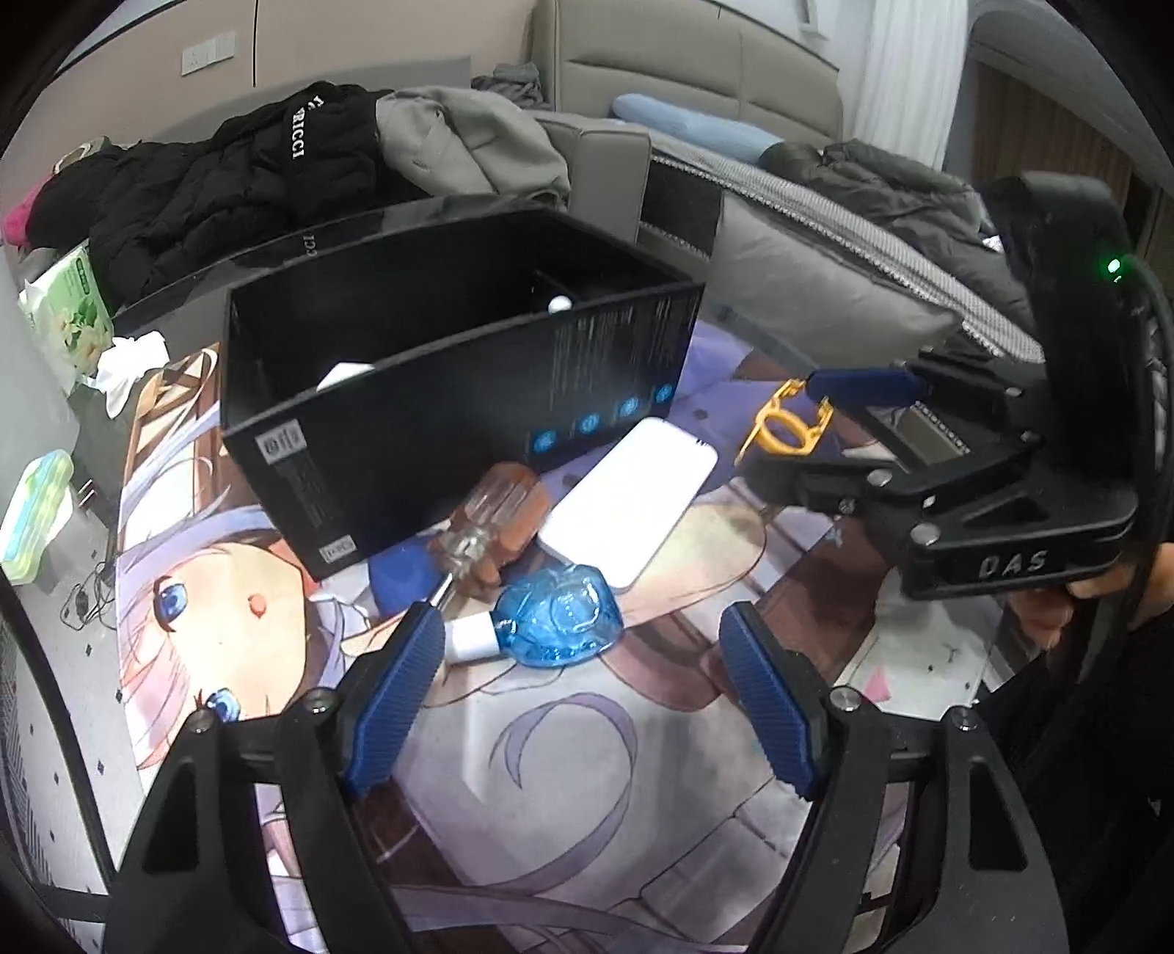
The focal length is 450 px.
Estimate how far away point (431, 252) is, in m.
0.197
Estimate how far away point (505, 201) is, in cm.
48.5
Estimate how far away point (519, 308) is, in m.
0.259
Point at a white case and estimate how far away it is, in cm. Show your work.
Pixel: (625, 508)
Endpoints: (589, 471), (672, 529)
Apparent size = sqrt((672 - 589)^2 + (529 - 471)^2) = 101 px
Real size ≈ 4.0 cm
Depth = focal length * real size / apparent size = 450 * 4.0 / 101 = 17.8 cm
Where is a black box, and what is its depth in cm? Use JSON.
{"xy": [478, 379], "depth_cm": 13.1}
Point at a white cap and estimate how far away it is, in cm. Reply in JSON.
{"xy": [470, 637], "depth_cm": 12.4}
